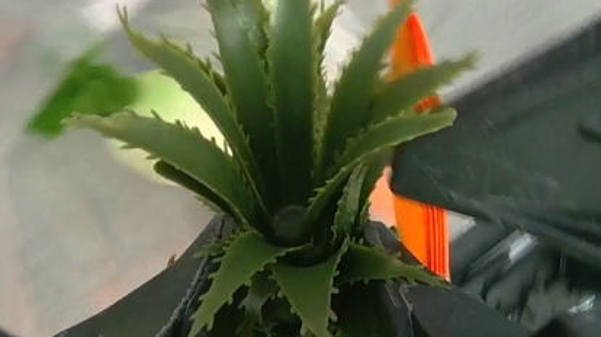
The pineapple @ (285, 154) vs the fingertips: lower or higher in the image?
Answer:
In the image, the pineapple @ (285, 154) appears higher than the fingertips.
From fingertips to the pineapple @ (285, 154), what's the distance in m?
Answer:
Measured from the fingertips, the pineapple @ (285, 154) is 0.04 m away.
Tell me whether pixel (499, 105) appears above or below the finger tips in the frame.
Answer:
Pixel (499, 105) appears above the finger tips in the frame.
